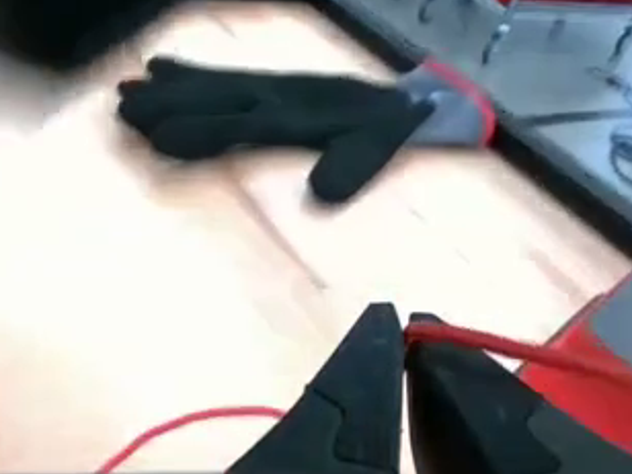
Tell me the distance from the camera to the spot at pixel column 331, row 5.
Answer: 52.8 cm
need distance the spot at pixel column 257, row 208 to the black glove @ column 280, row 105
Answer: 7.8 cm
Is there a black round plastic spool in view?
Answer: nope
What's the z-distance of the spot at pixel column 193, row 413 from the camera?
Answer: 21.3 cm
